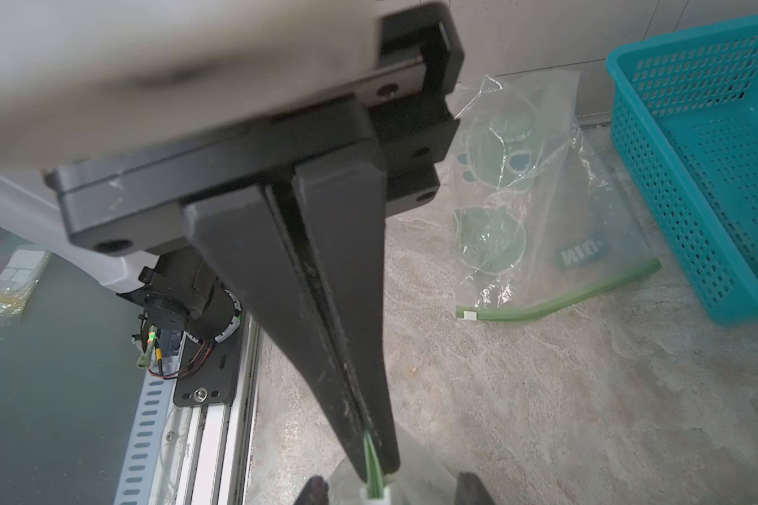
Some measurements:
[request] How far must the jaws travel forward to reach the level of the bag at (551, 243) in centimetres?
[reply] 38.4 cm
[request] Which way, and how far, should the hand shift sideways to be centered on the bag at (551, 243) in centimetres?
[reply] Right by 20.0 cm
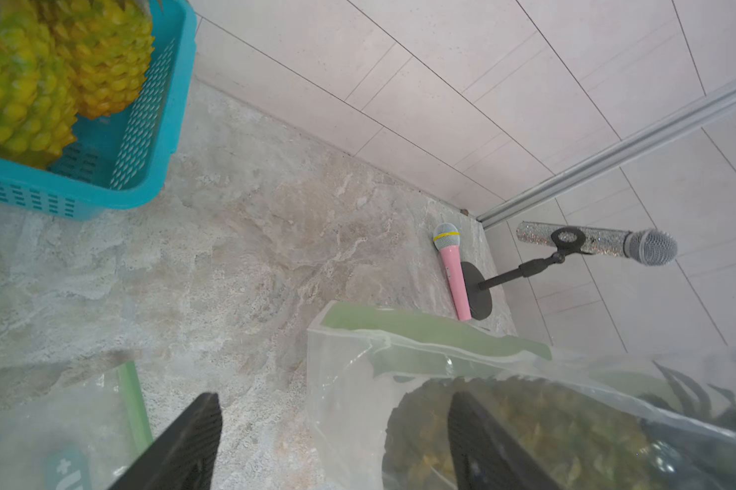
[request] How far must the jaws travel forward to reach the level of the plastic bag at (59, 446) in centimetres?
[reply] 7.2 cm
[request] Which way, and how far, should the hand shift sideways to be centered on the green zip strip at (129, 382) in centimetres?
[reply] Left by 16.3 cm
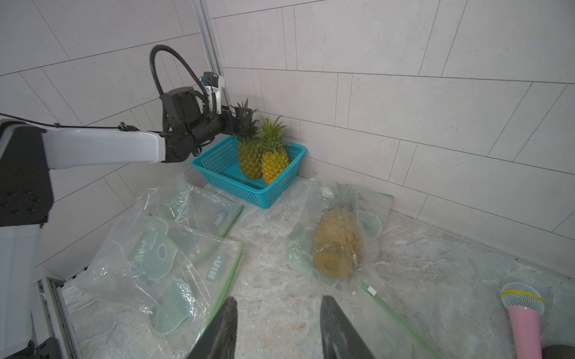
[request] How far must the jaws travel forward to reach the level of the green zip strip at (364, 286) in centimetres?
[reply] 24.9 cm
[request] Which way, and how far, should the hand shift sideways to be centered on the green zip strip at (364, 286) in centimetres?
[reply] Right by 18.6 cm
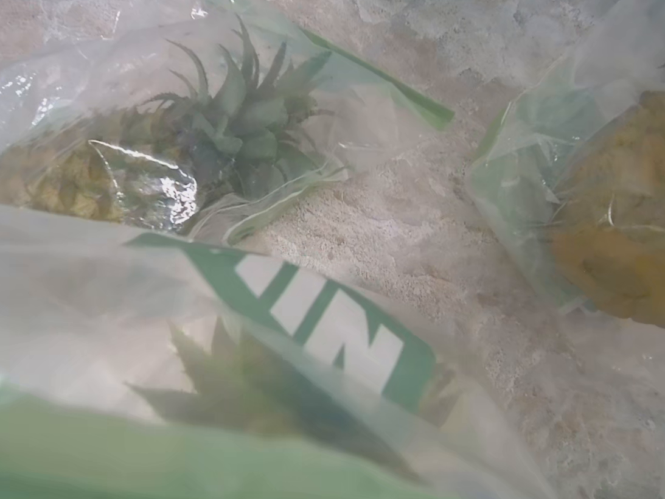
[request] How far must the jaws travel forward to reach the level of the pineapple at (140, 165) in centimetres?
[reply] 16.4 cm
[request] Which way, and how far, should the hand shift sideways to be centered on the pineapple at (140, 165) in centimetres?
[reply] Left by 10.5 cm
